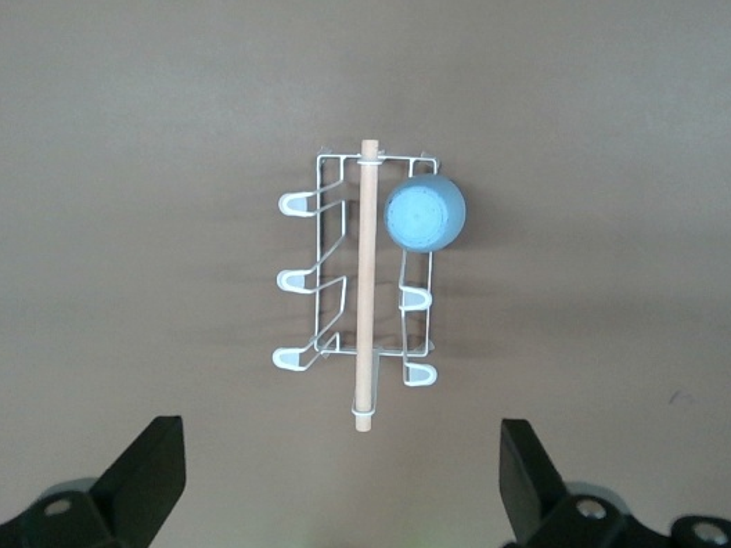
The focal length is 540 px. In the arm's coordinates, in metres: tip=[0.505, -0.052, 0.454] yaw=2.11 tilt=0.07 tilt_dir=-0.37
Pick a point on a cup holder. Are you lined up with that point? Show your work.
Cup holder: pixel (367, 284)
Going straight down, the gripper lands at: (387, 250)
Error right in the image: about -0.012 m
Error up in the image: about -0.004 m
Image right, in the arm's axes = (cos(yaw), sin(yaw)) = (cos(2.11), sin(2.11)) = (-0.513, 0.858)
Image up, in the arm's axes = (-sin(yaw), cos(yaw)) = (-0.858, -0.513)
Move = error right * image right + error up * image up = -0.012 * (-0.513, 0.858) + (-0.004) * (-0.858, -0.513) = (0.010, -0.008) m
New position = tip + move = (0.505, -0.052) + (0.010, -0.008) = (0.515, -0.060) m
Distance to move = sqrt(0.010^2 + (-0.008)^2) = 0.013 m
Lined up (within 0.02 m)? 0.013 < 0.02, so yes
